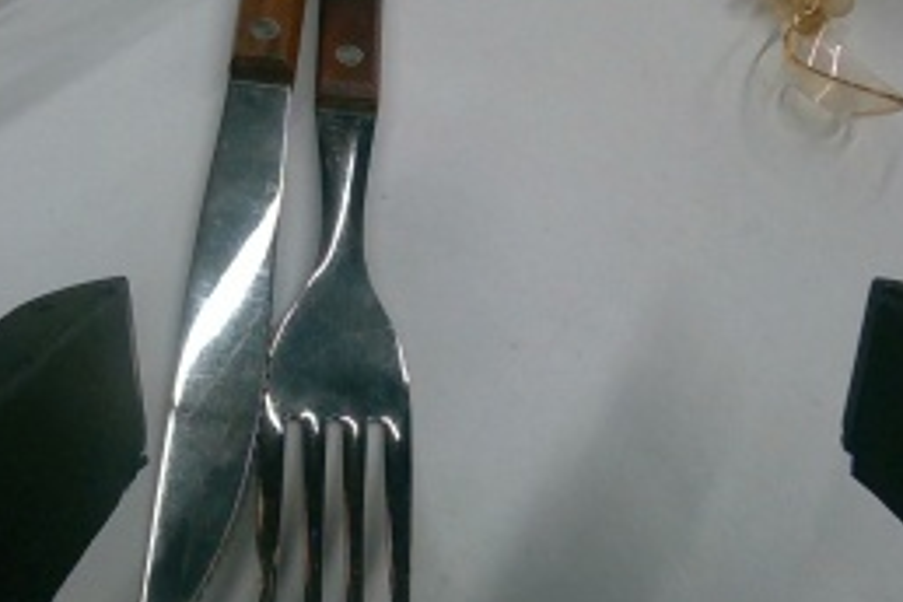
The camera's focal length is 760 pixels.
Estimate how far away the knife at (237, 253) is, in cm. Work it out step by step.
Real size ≈ 1.4 cm
Endpoints: (193, 247), (272, 259)
Apparent size = √((272 - 193)² + (259 - 247)²) = 80 px
Distance from the camera = focal length · real size / apparent size = 760 · 1.4 / 80 = 13.3 cm
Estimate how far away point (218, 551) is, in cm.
10.9
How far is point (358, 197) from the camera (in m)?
0.148
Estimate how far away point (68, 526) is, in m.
0.074
